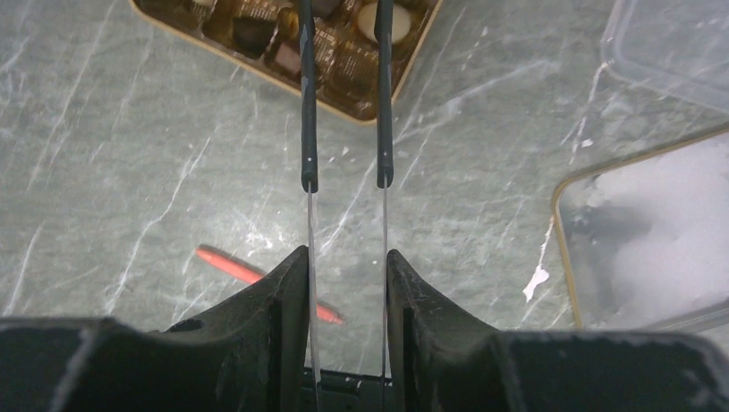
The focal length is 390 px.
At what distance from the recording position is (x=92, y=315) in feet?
1.153

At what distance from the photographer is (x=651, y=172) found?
1.094 feet

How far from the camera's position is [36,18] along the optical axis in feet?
0.952

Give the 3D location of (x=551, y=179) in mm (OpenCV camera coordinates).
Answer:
(162, -23, 333)

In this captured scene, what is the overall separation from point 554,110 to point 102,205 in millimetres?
389

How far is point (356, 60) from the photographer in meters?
0.294

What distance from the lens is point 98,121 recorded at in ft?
1.016

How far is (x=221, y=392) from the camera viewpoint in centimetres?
5.6

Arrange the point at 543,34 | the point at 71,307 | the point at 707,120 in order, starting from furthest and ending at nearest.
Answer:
the point at 71,307 > the point at 707,120 > the point at 543,34

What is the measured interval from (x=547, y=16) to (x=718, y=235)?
25.8cm

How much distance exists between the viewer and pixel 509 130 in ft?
1.055

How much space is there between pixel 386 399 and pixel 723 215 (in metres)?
0.354

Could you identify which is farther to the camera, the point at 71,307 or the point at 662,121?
the point at 71,307

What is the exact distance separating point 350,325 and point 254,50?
0.248 meters

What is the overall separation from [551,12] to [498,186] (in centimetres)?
14.2

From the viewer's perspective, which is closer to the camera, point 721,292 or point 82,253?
point 82,253

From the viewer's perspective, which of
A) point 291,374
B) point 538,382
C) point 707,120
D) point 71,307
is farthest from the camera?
point 71,307

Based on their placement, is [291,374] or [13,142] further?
[13,142]

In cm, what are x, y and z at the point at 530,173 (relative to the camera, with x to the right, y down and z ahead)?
(14.3, -2.8, 33.1)

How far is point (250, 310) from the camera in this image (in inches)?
3.32

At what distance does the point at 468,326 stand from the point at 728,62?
394mm

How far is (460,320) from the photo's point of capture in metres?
0.079

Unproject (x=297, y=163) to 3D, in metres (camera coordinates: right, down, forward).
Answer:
(-0.056, -0.035, 0.323)
